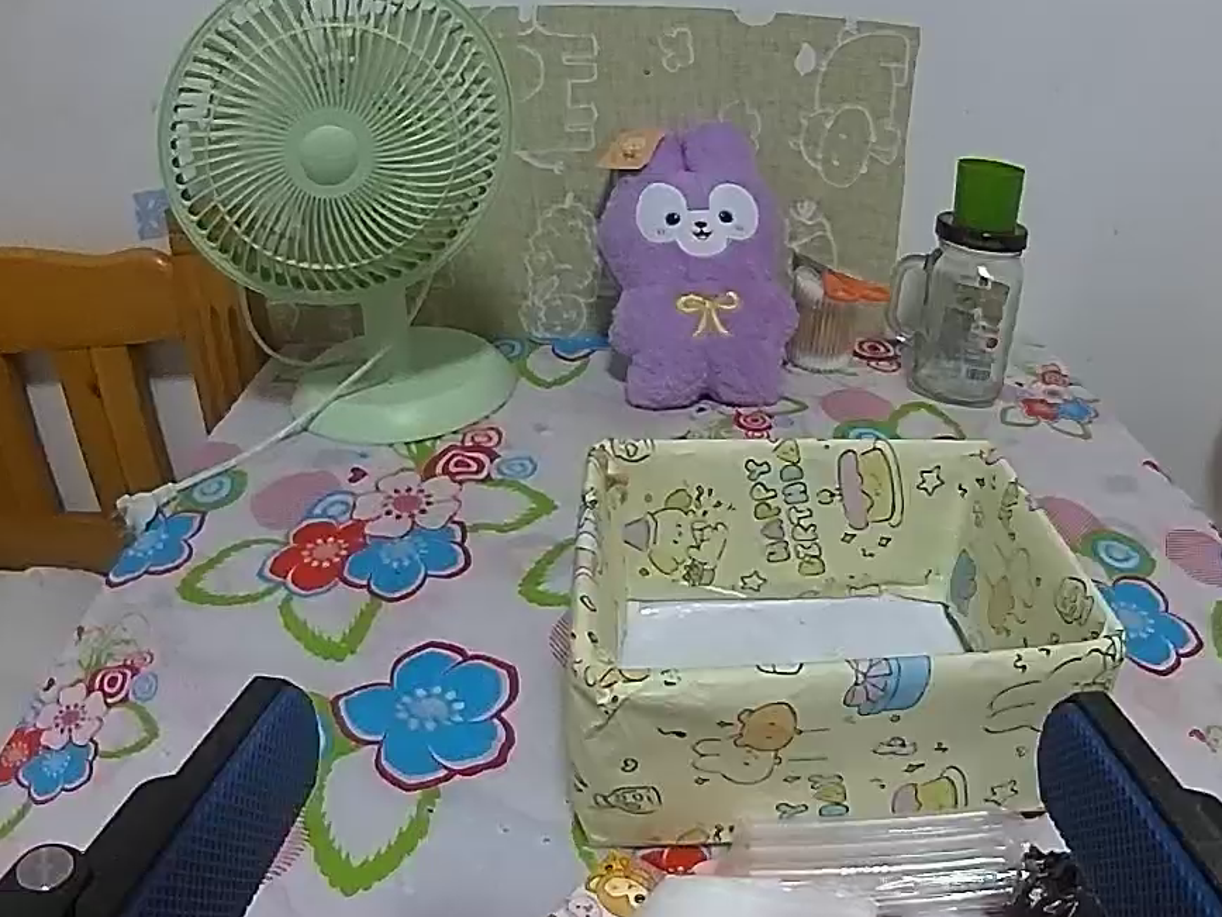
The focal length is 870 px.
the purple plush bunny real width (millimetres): 124
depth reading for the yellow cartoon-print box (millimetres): 272
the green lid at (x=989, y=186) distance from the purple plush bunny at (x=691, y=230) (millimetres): 222
